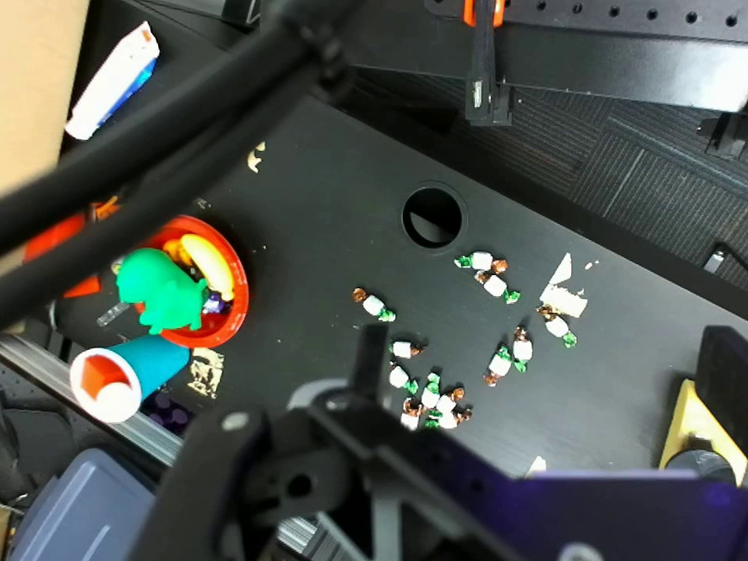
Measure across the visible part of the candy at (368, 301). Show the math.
Actual size ≈ 6.1 cm
Edges: (355, 289), (391, 321)
Size in pixels = √((391 − 355)² + (321 − 289)²) = 48 px
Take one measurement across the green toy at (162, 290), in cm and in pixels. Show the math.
Actual size ≈ 7.7 cm
Edges: (142, 324), (178, 267)
Size in pixels = √((178 − 142)² + (324 − 267)²) = 67 px
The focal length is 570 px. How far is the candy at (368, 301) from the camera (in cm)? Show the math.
Distance = focal length × actual size ÷ size in pixels = 570 × 6.1 ÷ 48 = 72.4 cm
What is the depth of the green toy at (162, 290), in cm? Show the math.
Distance = focal length × actual size ÷ size in pixels = 570 × 7.7 ÷ 67 = 65.5 cm
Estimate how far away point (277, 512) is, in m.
0.113
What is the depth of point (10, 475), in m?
0.847
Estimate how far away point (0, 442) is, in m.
0.847
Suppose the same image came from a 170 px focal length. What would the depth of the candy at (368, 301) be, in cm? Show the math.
Distance = focal length × actual size ÷ size in pixels = 170 × 6.1 ÷ 48 = 21.6 cm
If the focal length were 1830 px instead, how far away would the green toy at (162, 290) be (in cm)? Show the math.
Distance = focal length × actual size ÷ size in pixels = 1830 × 7.7 ÷ 67 = 210.3 cm
